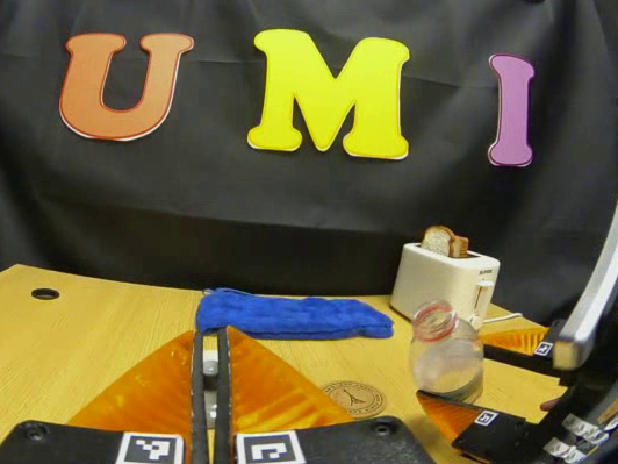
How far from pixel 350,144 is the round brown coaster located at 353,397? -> about 0.550 meters
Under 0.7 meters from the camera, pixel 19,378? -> yes
